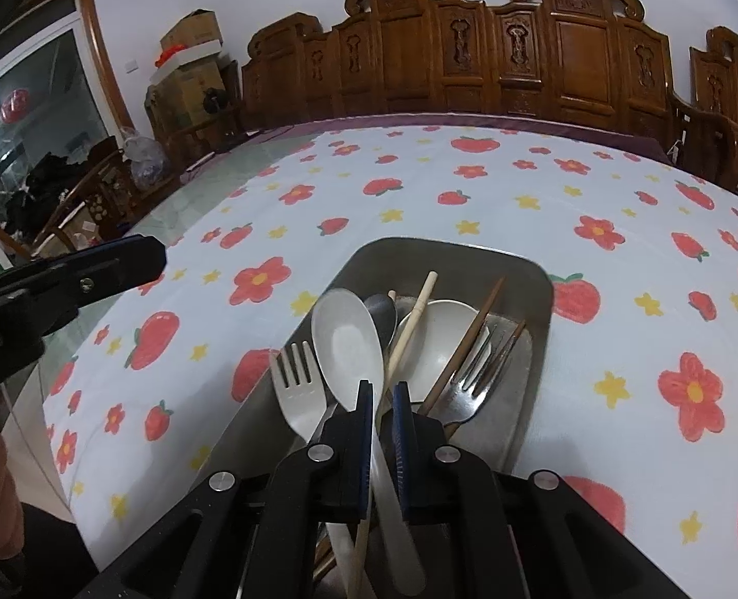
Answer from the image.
How far away does the spoon seen at x=346, y=338 sit from the point where this was shot? (Unit: mm)
Answer:
It's roughly 150 mm from the lens.
In this picture, how far from the camera is the fork seen at x=297, y=394? (Unit: mm)
Answer:
153 mm.
Camera-to-bench seen at x=461, y=53 range? (Unit: mm)
Answer:
The camera is 896 mm from the bench seen at x=461, y=53.
Which is farther from the spot the photo was taken from, pixel x=334, y=58 or the chopsticks seen at x=467, y=348?
Answer:
Pixel x=334, y=58 is the more distant one.
Give me the range from the camera to the tray seen at x=536, y=296. (Unit: mm)
Answer:
Estimated at 163 mm.
I'd like the distance from the camera to pixel x=454, y=235. (Unit: mm)
Answer:
Around 282 mm.
Please identify which of pixel x=394, y=349 and pixel x=343, y=114 is nearest the camera.
Answer:
Pixel x=394, y=349, it seems.
How far off is pixel x=255, y=254 from whoever took this picture? (Unit: mm)
Answer:
Close to 339 mm.
